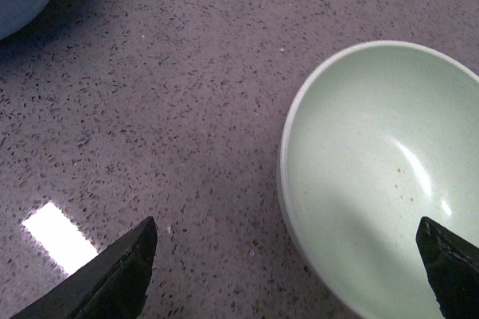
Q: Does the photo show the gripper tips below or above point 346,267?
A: above
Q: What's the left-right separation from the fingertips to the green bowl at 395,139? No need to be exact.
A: right 8 cm
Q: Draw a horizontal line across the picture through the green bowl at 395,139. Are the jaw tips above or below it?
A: below
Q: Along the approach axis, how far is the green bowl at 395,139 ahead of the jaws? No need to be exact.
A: 10 cm
